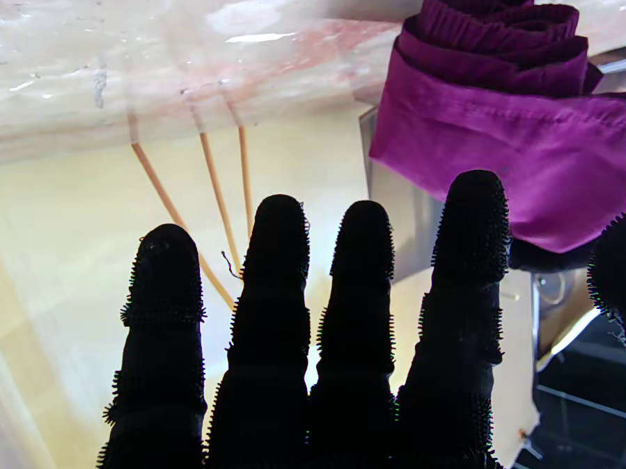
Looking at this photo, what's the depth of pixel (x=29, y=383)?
Looks like 0.493 m.
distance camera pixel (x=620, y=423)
Maybe 2.474 m.
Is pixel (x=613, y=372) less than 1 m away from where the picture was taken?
no
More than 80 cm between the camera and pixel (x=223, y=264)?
no
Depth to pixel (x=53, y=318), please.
Approximately 0.515 m.
